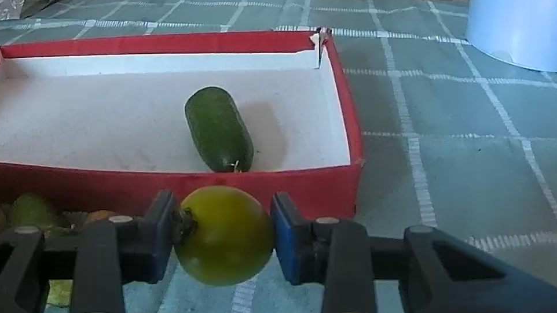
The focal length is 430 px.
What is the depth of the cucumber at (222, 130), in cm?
25.5
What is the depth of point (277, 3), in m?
0.598
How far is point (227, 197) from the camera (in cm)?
12.4
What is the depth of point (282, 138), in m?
0.284
